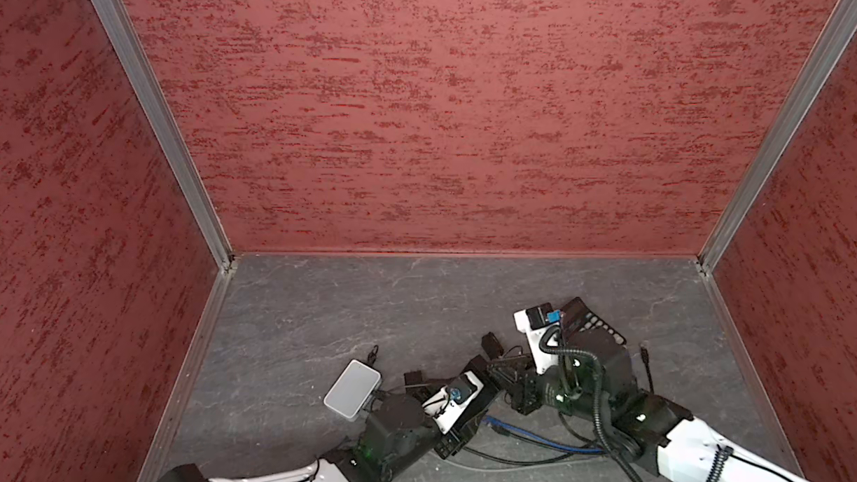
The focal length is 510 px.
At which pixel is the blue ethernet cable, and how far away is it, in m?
(520, 431), 0.947 m
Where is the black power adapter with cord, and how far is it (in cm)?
(386, 395), 98.5 cm
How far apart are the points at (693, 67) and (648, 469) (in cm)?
73.3
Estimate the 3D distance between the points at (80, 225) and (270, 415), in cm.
44.4
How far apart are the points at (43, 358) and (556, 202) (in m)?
0.97
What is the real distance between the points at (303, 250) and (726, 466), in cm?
103.7
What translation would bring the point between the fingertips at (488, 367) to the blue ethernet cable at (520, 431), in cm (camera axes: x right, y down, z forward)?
7.4, 14.0, 16.2
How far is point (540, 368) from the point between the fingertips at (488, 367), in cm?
11.4
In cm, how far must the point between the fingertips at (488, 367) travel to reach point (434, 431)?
13.2
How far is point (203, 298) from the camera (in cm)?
120.3
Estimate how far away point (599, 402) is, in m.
0.60
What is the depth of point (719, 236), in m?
1.20
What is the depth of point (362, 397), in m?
0.96
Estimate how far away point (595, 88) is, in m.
0.94
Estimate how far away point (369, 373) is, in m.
0.99
